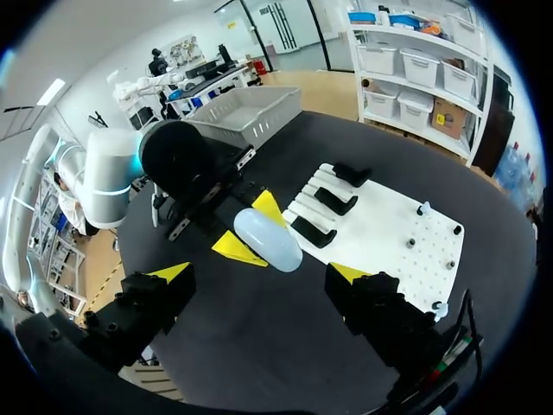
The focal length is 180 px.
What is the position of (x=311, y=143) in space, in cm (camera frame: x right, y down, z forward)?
(10.2, -13.0, 38.7)

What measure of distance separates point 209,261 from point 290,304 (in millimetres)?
155

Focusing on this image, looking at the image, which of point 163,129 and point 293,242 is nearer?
point 293,242

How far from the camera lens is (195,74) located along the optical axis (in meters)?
1.686

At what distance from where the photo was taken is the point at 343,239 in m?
0.234

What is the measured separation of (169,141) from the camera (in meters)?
0.148

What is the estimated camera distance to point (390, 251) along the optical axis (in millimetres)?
198

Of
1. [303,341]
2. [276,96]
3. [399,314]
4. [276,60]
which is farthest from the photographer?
[276,60]

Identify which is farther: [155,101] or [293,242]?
[155,101]

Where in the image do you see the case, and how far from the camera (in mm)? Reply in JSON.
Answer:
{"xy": [269, 241], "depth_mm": 111}

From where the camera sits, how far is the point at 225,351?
19.1cm

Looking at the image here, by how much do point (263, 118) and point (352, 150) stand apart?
0.703ft

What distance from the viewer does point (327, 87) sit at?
226.2 cm

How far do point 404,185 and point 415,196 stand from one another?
29 millimetres

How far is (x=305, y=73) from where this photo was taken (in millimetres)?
2948

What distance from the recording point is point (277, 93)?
1.678ft

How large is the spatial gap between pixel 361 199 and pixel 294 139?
0.746ft

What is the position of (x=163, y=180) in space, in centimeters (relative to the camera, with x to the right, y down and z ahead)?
(-10.1, -2.1, 16.1)
